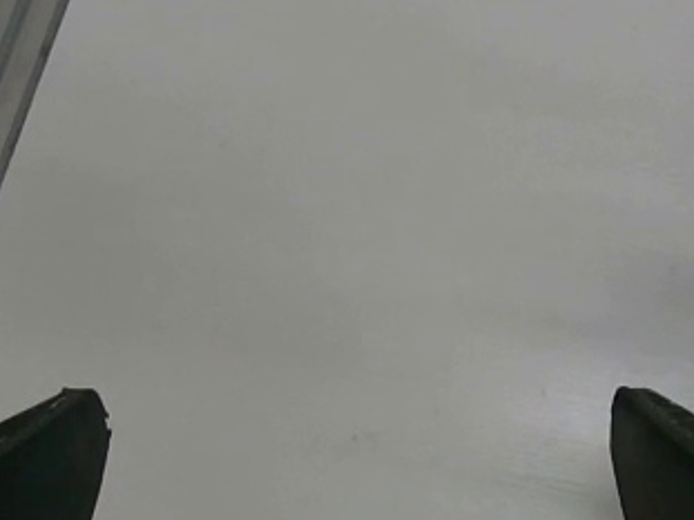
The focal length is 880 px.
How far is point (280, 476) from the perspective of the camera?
0.391 meters

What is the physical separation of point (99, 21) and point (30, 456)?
397 millimetres

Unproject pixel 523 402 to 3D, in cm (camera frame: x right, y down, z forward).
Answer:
(8.3, 6.7, 40.4)

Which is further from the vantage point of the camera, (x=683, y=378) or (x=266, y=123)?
(x=266, y=123)

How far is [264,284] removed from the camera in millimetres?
425

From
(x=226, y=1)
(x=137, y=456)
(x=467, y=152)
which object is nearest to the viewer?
(x=137, y=456)

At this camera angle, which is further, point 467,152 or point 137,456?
point 467,152

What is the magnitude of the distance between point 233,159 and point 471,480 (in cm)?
19.8

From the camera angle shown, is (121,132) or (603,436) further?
(121,132)

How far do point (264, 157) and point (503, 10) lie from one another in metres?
0.157

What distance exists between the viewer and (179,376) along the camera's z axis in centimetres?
40.8

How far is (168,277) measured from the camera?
42.6cm

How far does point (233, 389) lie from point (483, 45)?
0.745 feet

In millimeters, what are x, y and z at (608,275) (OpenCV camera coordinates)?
(129, 8, 427)

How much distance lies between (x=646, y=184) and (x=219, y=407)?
0.794 ft

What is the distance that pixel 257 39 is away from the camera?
0.476 m

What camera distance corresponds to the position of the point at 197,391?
40.6 cm

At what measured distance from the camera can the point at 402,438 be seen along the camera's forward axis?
0.398 m

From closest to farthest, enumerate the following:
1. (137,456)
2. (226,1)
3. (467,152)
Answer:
(137,456) < (467,152) < (226,1)

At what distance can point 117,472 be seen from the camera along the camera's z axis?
392 mm

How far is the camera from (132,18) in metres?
0.479

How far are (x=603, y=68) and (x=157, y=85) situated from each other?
0.778ft

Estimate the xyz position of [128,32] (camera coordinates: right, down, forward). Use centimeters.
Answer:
(-11.6, -12.0, 47.6)
